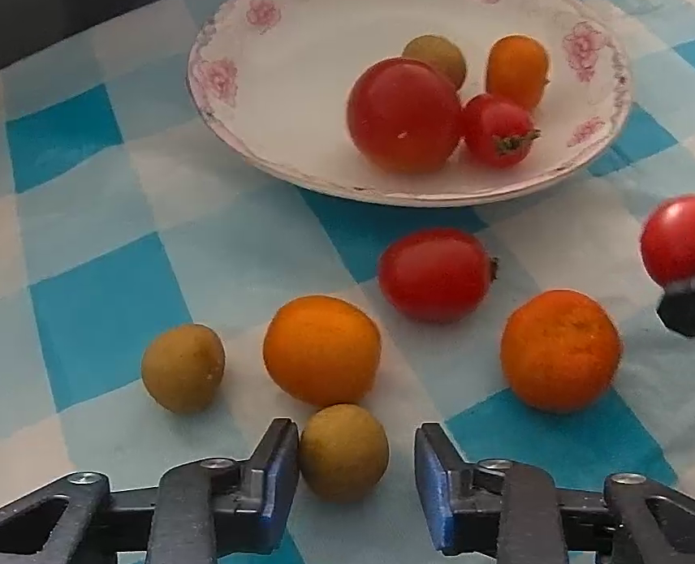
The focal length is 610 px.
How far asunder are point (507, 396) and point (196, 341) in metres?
0.098

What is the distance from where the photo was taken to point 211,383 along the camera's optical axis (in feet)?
0.580

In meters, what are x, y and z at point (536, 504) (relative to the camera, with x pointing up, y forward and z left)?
(-0.036, 0.090, -0.030)

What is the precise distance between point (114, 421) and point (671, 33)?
34.3 centimetres

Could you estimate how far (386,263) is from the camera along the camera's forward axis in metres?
0.192

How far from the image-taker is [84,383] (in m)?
0.190

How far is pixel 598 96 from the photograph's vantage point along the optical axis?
229mm

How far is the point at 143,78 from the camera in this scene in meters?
0.284

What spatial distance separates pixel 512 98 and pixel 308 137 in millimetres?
84

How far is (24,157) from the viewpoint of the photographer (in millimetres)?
256

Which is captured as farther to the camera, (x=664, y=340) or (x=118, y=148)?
(x=118, y=148)

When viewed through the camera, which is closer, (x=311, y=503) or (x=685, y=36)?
(x=311, y=503)

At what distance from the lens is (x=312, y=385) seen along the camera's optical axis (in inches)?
6.62

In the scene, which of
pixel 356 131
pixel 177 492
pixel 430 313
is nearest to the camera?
pixel 177 492

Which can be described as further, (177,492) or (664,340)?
(664,340)

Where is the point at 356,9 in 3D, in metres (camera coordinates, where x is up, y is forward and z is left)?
(0.138, 0.286, -0.004)

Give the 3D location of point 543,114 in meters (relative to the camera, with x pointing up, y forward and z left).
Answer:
(0.072, 0.245, -0.084)

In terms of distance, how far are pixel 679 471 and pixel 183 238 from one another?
194mm

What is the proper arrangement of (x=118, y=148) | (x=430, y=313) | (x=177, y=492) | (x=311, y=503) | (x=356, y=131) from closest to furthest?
1. (x=177, y=492)
2. (x=311, y=503)
3. (x=430, y=313)
4. (x=356, y=131)
5. (x=118, y=148)

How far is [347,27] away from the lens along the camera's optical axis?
11.09 inches

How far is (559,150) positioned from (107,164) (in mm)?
189

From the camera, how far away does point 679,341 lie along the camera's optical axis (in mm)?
193

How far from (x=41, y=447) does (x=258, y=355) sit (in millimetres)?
80
